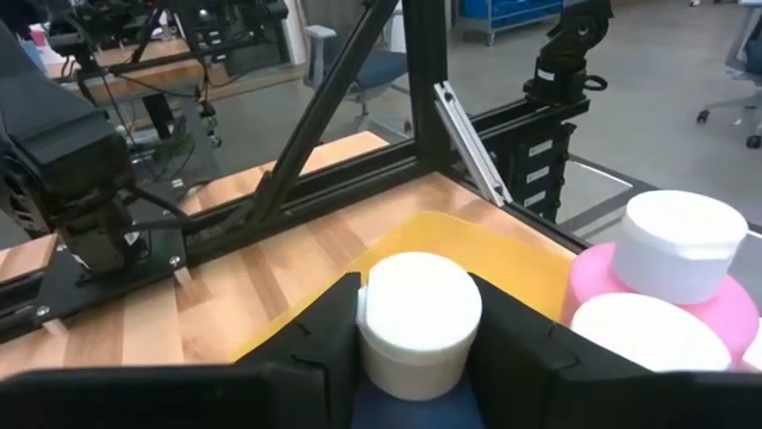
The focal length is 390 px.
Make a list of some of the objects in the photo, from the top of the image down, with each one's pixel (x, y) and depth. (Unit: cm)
1. blue office chair: [383, 51], 244.5 cm
2. yellow plastic mat: [535, 275], 31.5 cm

